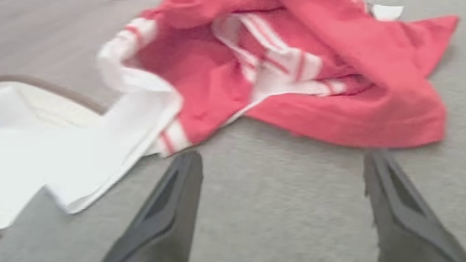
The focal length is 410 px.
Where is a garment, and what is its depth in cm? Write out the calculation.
Location: (267, 47)
Edges: (97, 62), (444, 50)
Apparent size = √((444 - 97)² + (62 - 50)²) = 347 px
Real size ≈ 23.6 cm
Distance = focal length × real size / apparent size = 410 × 23.6 / 347 = 27.9 cm
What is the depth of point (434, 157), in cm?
23.1
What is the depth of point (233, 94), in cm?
25.9
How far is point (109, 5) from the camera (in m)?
1.17
